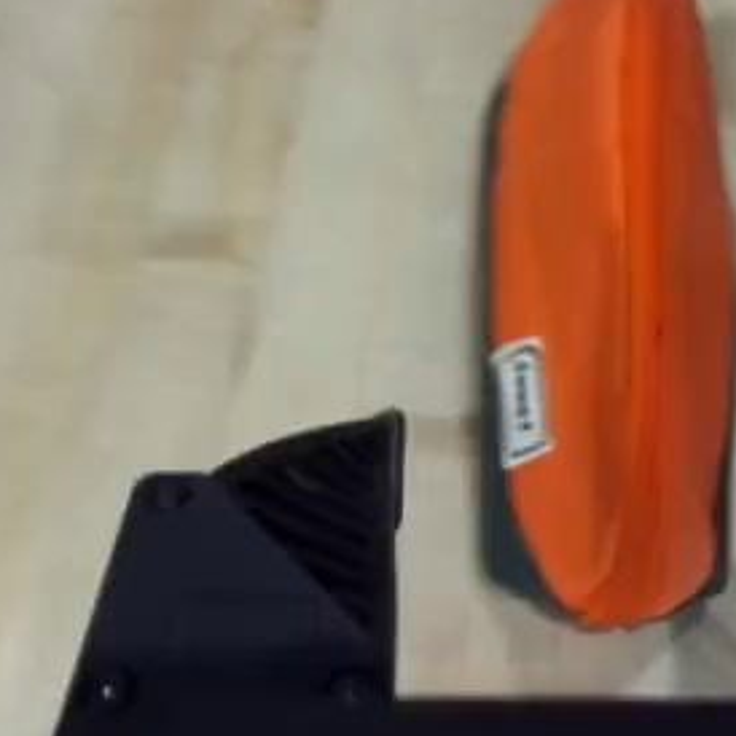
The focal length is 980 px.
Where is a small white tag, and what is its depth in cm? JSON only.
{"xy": [522, 404], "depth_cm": 28.8}
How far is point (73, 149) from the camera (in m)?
0.371
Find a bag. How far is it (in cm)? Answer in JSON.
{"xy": [619, 296], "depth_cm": 25.8}
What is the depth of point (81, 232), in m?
0.359
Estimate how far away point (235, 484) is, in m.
0.164
